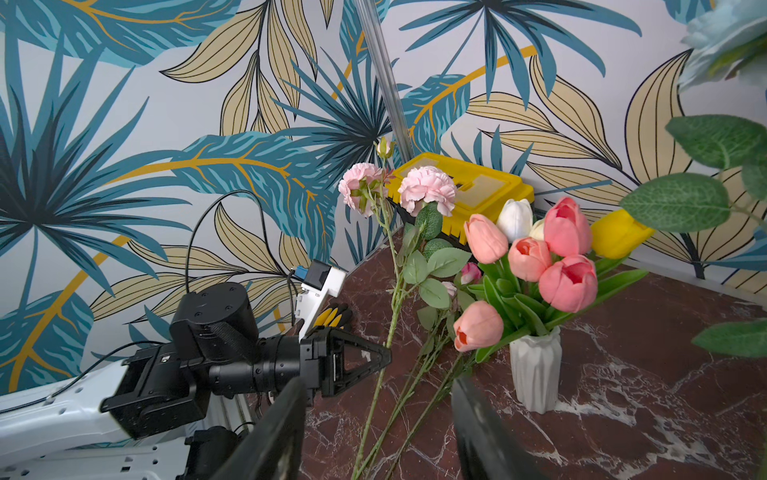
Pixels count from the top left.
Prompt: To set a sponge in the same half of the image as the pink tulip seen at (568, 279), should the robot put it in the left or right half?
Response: right

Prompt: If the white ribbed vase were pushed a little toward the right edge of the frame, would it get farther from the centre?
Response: yes

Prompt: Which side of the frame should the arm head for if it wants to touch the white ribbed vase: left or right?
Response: right

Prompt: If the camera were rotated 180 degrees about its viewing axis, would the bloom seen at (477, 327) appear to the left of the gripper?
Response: yes

